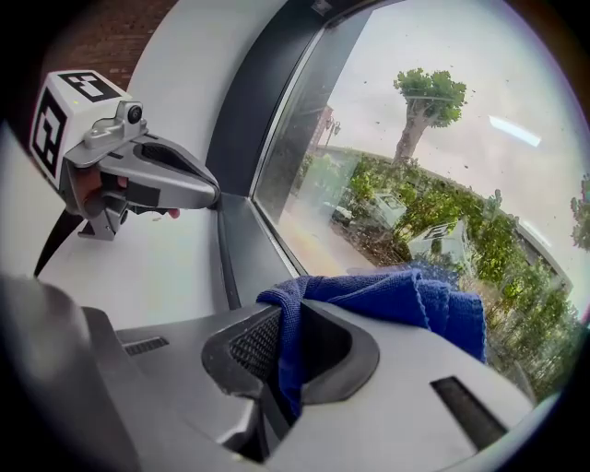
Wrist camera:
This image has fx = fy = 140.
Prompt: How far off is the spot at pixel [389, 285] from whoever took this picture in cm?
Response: approximately 6.9 cm

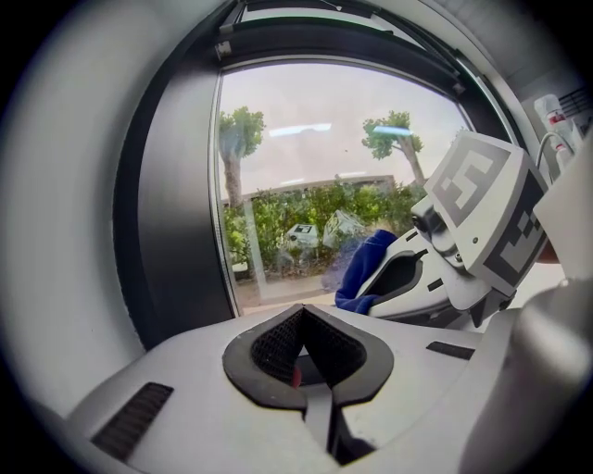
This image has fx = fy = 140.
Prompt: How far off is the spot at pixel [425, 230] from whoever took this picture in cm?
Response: approximately 10.3 cm

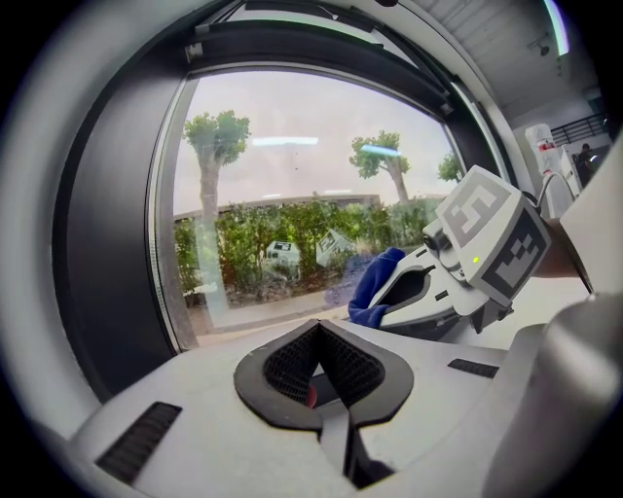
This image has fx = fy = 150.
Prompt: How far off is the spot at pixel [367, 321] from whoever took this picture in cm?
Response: approximately 15.6 cm

